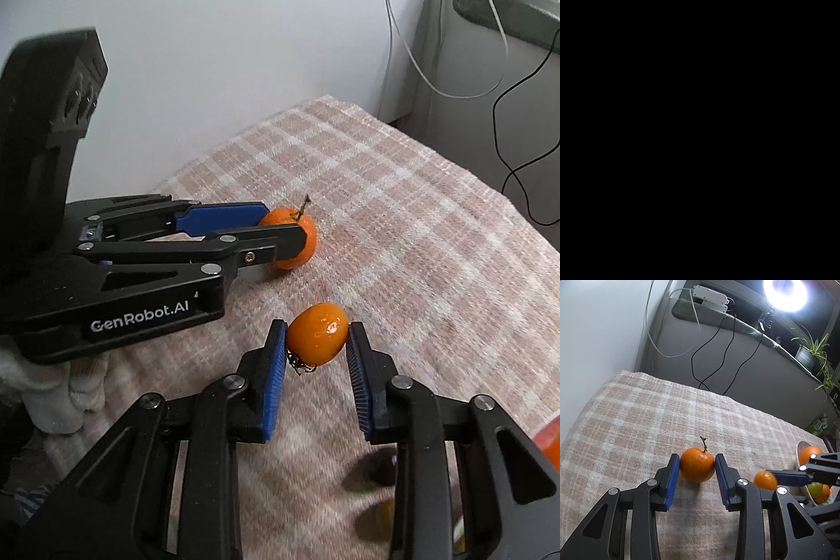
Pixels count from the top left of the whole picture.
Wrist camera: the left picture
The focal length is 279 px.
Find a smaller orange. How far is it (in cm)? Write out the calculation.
Pixel: (317, 333)
Endpoints: (300, 313), (331, 360)
Size in the image = √((331 - 300)² + (360 - 313)²) = 56 px
Physical size ≈ 2.3 cm
Depth = focal length · physical size / size in the image = 279 · 2.3 / 56 = 11.5 cm
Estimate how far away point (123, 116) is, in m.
0.183
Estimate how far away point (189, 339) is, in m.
0.158
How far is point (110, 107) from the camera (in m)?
0.167
